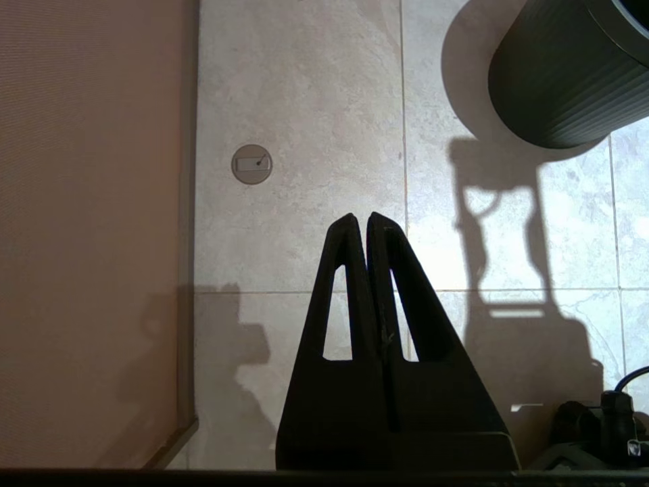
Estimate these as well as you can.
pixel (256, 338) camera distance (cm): 61
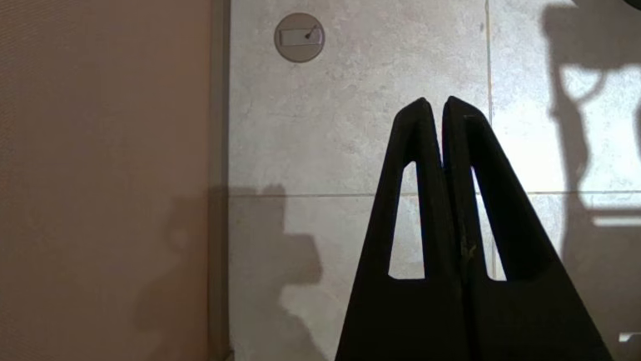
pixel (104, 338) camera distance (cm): 40
